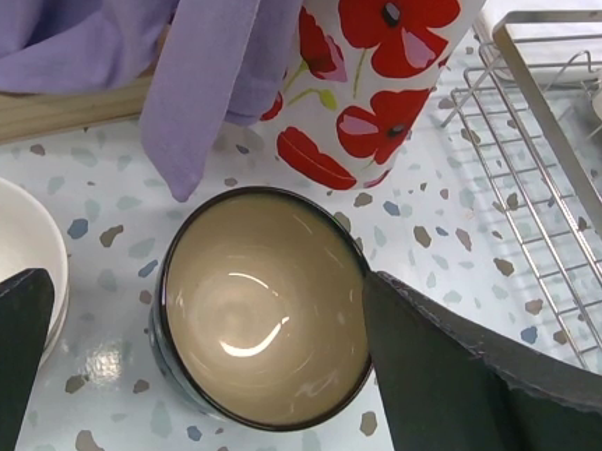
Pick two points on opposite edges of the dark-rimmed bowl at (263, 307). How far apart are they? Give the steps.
Real size ≈ 12.0 cm
Edges: (261, 187), (261, 429)
Apparent size = 429 - 187 = 242 px
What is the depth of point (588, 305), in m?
0.455
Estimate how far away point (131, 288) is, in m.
0.355
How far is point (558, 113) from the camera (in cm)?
55.4
